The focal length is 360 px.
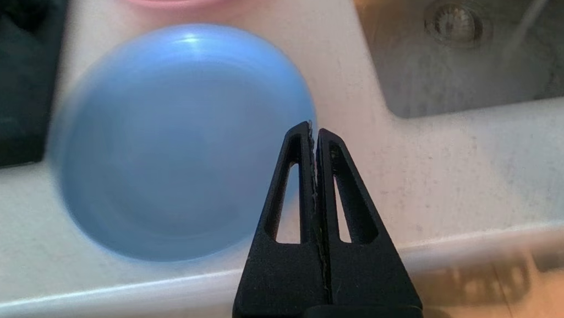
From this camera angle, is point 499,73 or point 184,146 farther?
point 499,73

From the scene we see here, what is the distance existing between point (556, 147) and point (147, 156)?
331mm

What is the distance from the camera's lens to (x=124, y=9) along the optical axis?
361 millimetres

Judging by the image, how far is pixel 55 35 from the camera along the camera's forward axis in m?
0.345

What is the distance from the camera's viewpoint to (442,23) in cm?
64.2

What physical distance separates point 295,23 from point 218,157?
0.160 metres

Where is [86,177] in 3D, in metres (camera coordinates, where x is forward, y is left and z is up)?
(0.279, 0.155, -0.014)

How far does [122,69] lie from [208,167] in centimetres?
12.1

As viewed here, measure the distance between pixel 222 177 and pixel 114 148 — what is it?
95mm

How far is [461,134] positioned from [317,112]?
0.393 ft

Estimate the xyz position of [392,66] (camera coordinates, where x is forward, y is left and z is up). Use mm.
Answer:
(607, -188, 157)

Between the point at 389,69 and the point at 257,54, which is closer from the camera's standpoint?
the point at 257,54

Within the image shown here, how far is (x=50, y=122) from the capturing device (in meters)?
0.309

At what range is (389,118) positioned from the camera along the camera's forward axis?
0.304 m

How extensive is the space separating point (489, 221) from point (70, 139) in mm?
333

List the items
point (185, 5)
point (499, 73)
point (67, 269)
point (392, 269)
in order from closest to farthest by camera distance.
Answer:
point (392, 269) < point (67, 269) < point (185, 5) < point (499, 73)

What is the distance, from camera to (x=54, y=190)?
26.2cm

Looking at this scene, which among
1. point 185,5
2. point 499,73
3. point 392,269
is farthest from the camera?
point 499,73

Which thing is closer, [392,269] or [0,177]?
[392,269]

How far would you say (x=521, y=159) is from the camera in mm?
286

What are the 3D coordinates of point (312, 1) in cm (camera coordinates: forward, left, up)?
(36.3, -3.1, 16.0)

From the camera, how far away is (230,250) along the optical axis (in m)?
0.259

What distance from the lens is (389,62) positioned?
0.610 metres
